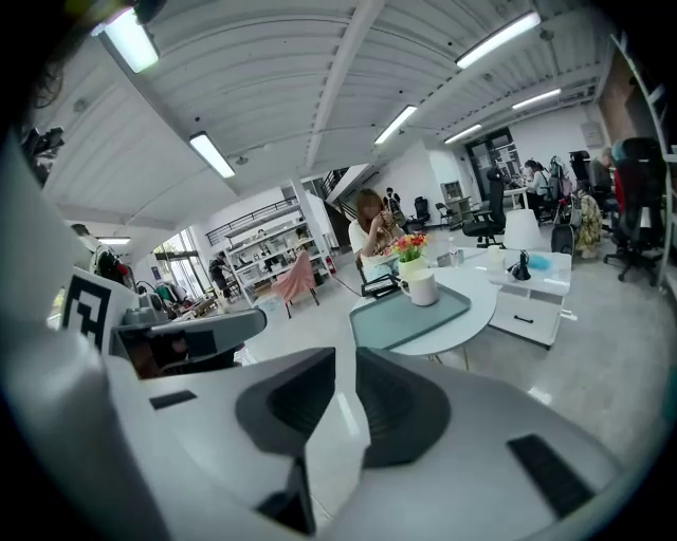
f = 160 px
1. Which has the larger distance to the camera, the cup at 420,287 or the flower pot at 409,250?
The flower pot.
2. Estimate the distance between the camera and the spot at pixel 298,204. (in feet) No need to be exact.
11 feet.
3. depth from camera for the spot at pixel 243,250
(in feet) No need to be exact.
11 feet.
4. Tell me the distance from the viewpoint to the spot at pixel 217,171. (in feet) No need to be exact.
6 feet.
